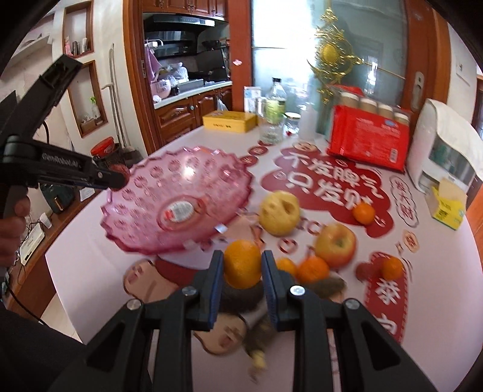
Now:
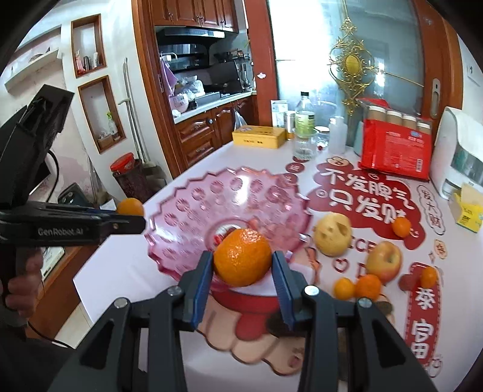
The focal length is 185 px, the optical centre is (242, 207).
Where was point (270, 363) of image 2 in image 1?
[201, 339]
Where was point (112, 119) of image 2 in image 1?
[95, 104]
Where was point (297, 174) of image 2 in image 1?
[259, 156]
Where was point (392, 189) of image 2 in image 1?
[361, 176]
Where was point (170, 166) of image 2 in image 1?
[148, 151]
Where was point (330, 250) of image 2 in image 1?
[274, 228]
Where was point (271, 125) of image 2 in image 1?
[243, 110]
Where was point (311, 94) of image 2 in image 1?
[285, 82]
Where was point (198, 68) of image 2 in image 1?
[186, 55]
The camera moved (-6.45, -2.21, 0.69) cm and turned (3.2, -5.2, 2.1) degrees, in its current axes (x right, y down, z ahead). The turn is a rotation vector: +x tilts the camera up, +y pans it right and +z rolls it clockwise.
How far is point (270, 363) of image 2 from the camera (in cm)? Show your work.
Match in image 1: (201, 339)
Lens distortion: too large to triangulate
Depth by eye ≈ 17.2 cm
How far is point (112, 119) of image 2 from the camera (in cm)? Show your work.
Match in image 1: (95, 104)
Lens distortion: too large to triangulate
Depth by eye ≈ 112.6 cm
